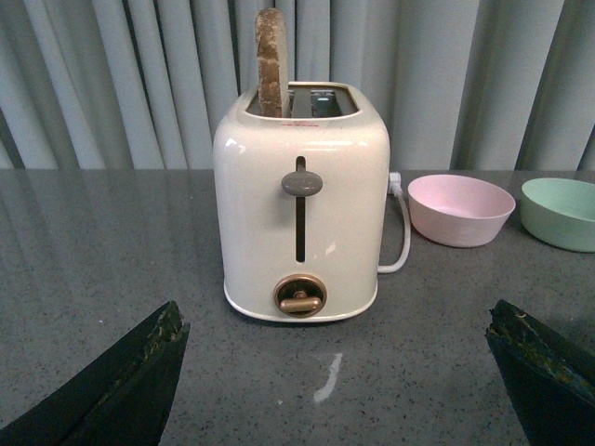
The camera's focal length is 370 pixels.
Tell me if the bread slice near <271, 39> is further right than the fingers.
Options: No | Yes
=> No
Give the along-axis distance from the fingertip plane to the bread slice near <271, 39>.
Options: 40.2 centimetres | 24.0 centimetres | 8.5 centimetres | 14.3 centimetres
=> 24.0 centimetres
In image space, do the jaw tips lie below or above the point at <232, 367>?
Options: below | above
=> above
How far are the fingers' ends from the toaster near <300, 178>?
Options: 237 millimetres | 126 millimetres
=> 126 millimetres
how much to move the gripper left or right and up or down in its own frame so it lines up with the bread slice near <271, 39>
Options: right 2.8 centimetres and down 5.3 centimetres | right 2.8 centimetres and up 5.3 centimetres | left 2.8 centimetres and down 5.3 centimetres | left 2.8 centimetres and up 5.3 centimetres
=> left 2.8 centimetres and up 5.3 centimetres
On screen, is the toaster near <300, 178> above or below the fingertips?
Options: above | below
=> above
